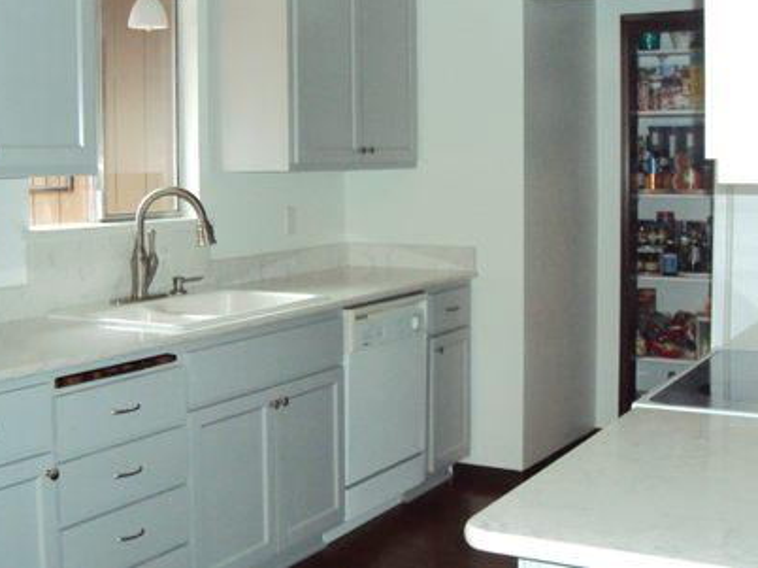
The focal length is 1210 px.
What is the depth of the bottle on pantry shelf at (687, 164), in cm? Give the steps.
Endpoints: (690, 128), (685, 192)
True span ~ 31.0 cm
Span in pixels = sqrt((690 - 685)**2 + (192 - 128)**2) = 64 px
Depth = focal length * true span / span in pixels = 1210 * 31.0 / 64 = 586.1 cm
